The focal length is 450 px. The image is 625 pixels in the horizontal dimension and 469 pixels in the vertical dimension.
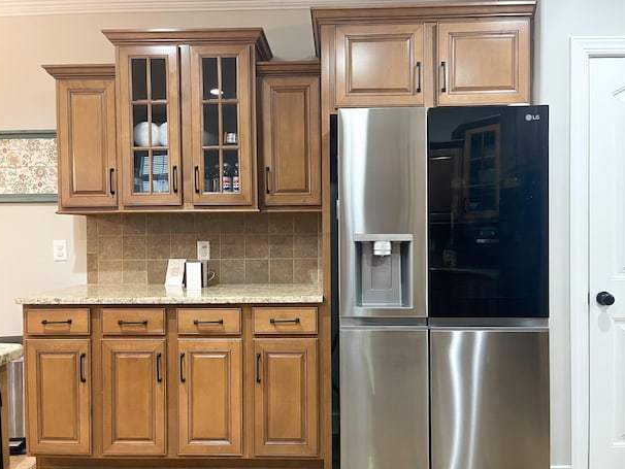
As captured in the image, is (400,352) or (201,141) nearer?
(400,352)

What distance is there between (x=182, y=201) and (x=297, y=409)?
1296mm

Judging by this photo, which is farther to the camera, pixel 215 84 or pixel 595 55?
pixel 215 84

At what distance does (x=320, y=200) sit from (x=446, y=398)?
1225 mm

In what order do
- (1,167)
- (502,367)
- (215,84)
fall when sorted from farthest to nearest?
(1,167) > (215,84) > (502,367)

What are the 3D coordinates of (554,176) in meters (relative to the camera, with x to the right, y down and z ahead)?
(1.14, -0.27, 2.12)

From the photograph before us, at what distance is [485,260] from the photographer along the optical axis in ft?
6.52

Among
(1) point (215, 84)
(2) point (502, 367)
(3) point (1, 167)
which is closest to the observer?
(2) point (502, 367)

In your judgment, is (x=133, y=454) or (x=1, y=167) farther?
(x=1, y=167)

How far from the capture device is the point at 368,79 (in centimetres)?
220

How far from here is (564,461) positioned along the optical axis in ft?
7.06

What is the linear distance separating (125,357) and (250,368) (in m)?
0.65

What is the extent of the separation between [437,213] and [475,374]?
0.74m

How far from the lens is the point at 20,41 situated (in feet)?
9.80

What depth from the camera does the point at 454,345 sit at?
2021 millimetres

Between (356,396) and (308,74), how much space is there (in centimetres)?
173

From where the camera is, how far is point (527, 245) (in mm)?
1983

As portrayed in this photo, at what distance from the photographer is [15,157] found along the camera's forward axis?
2.96 metres

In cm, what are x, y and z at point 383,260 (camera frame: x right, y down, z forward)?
(32, 12, 207)

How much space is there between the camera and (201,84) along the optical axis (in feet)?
8.24

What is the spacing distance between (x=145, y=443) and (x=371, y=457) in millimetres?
1172

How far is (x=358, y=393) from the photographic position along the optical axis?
2.05 metres

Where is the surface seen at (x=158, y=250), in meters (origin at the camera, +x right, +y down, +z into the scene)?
(-1.00, 0.11, 2.94)
